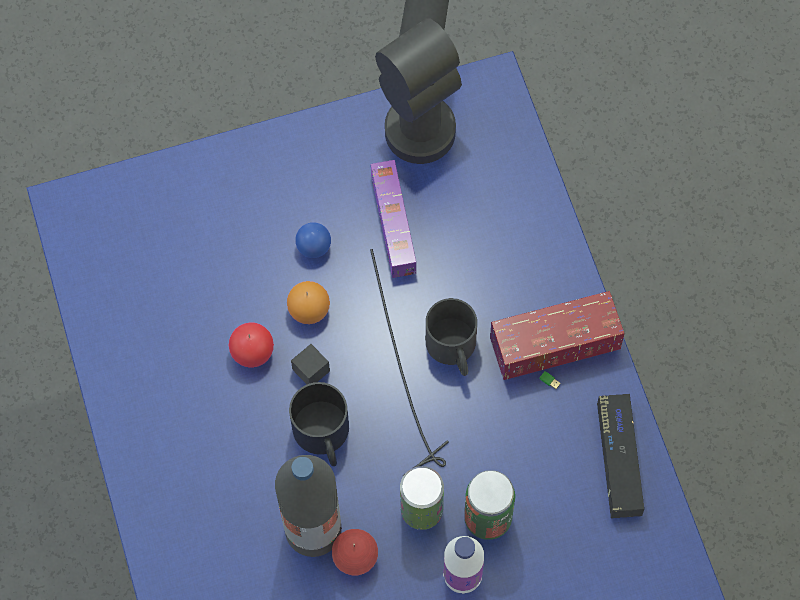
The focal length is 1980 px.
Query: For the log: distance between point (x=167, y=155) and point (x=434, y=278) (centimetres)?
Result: Looks like 50 centimetres.
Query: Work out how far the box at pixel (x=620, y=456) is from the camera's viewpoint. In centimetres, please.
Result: The camera is 307 centimetres from the box at pixel (x=620, y=456).
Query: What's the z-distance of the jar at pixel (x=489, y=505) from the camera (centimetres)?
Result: It's 294 centimetres away.
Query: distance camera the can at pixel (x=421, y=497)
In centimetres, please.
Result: The can at pixel (x=421, y=497) sits about 296 centimetres away.
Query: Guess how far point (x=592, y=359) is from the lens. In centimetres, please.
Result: 317 centimetres.
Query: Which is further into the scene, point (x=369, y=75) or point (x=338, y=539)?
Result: That would be point (x=369, y=75).
